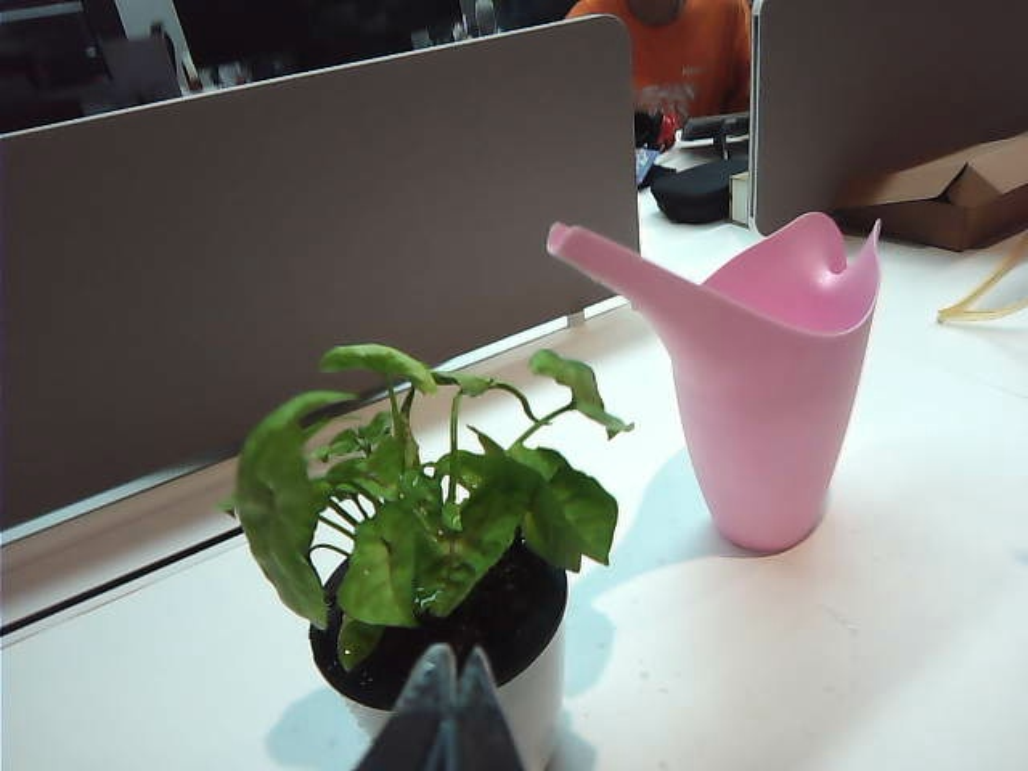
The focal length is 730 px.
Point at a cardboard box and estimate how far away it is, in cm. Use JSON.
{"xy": [958, 201], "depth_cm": 95.6}
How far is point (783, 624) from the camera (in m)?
0.491
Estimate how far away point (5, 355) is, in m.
0.626
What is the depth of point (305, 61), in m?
2.779
